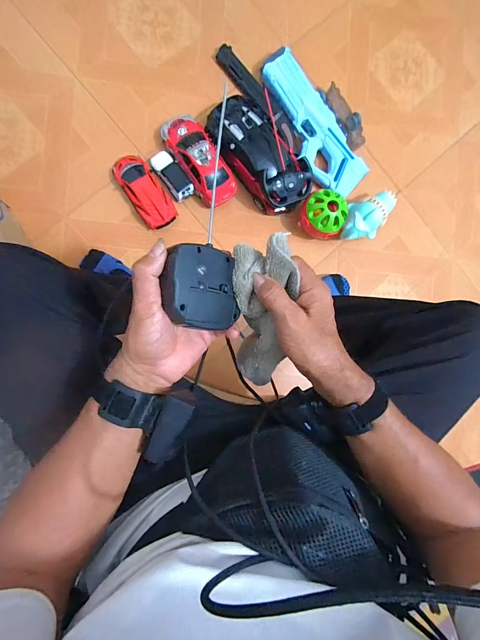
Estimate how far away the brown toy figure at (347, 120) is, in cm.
82.9
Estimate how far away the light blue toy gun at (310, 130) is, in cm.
81.0
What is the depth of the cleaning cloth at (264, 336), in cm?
34.3
